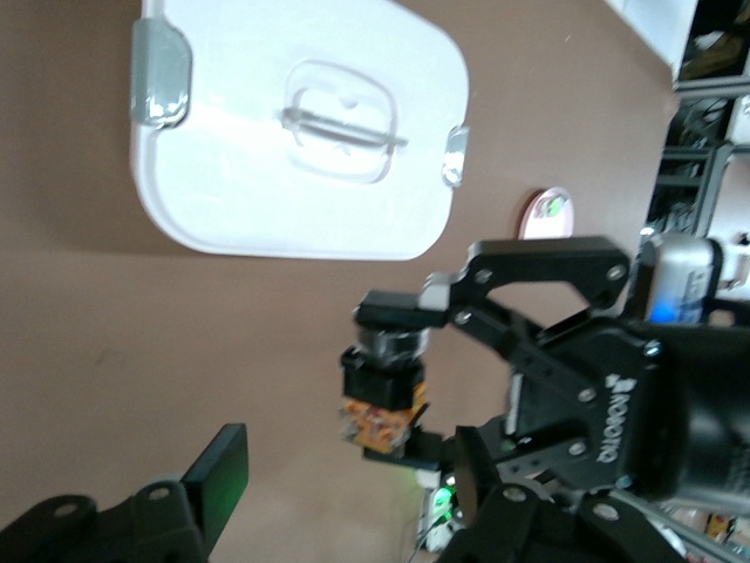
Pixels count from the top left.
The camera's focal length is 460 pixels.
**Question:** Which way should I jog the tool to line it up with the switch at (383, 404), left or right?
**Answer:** Right.

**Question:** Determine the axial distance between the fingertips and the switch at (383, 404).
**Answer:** 4.0 centimeters.

